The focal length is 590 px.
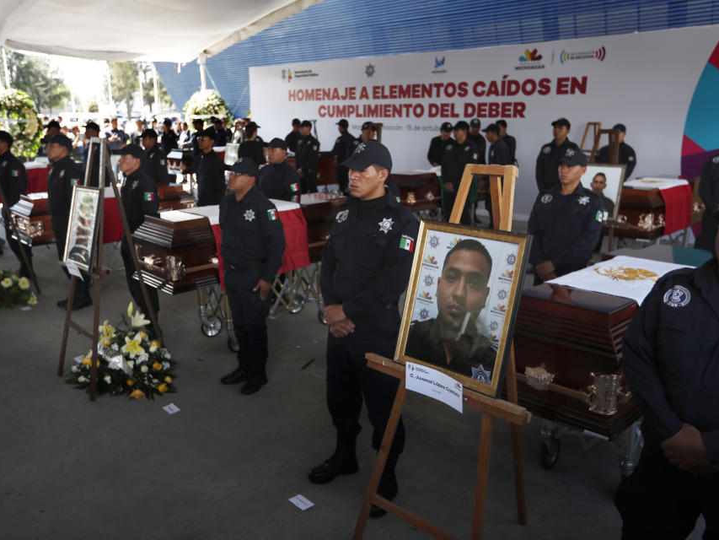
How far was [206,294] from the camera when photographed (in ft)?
15.4

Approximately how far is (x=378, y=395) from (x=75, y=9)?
5.88 meters

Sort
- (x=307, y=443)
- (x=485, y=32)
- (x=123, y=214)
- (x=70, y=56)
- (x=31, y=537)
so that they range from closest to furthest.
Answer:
(x=31, y=537), (x=307, y=443), (x=123, y=214), (x=70, y=56), (x=485, y=32)

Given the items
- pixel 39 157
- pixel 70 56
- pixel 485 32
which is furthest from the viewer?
pixel 39 157

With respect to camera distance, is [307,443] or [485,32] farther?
[485,32]

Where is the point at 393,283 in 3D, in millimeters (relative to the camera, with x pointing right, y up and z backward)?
(139, -57, -2460)

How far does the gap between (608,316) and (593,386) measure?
0.96 ft

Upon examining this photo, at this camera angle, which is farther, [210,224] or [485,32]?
[485,32]

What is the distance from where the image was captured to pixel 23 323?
4.90 metres

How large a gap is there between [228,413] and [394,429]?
1.61 metres

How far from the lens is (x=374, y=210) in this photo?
2499mm

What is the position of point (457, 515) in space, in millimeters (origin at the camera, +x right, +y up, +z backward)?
(418, -1048, -2554)

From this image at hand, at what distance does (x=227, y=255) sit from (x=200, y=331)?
1412 mm

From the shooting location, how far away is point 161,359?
3893 mm

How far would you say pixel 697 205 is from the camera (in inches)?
269

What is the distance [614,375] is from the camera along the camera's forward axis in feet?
7.80

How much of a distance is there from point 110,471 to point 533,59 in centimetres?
810

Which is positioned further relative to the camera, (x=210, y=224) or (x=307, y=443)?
(x=210, y=224)

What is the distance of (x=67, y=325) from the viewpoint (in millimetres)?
3830

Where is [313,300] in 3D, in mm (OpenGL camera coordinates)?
(-427, -288, -5545)

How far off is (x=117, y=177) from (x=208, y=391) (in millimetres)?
6340

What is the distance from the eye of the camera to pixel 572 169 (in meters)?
3.52

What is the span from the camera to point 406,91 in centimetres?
1049
